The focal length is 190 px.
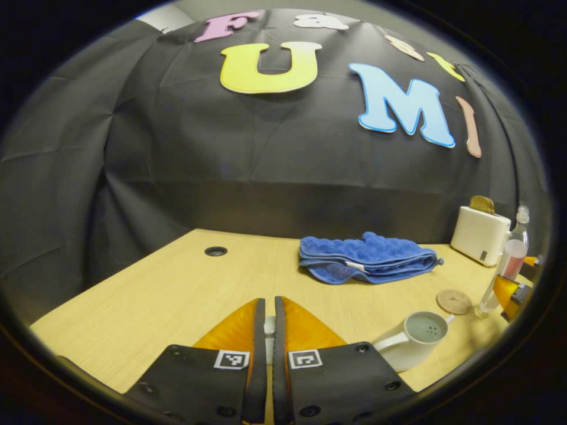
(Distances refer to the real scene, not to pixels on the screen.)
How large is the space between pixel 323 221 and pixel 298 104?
398 millimetres

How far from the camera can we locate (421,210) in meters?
0.499

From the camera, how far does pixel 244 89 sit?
1.459ft

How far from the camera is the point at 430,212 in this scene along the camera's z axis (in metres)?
0.496

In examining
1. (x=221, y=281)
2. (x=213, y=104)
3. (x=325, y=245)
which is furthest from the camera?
(x=213, y=104)

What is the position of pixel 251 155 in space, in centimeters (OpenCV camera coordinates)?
(-8.6, -18.2, 50.4)

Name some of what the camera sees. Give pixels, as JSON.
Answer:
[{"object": "open white ceramic teapot", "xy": [413, 345]}, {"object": "small white teapot lid", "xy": [270, 329]}]

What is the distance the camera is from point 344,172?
0.500 m

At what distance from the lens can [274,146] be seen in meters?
0.497

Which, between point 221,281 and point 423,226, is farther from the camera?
point 423,226

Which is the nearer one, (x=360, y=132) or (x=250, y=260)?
(x=250, y=260)

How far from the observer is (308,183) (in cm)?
51.5

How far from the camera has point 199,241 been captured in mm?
496

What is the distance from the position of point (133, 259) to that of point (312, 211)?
0.674 metres

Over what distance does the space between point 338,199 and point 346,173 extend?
8.7cm

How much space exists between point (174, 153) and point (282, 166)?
332mm

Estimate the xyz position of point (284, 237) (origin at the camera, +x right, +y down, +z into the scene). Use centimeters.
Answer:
(0.5, 8.7, 57.1)

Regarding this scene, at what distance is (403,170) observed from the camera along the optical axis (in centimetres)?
47.9
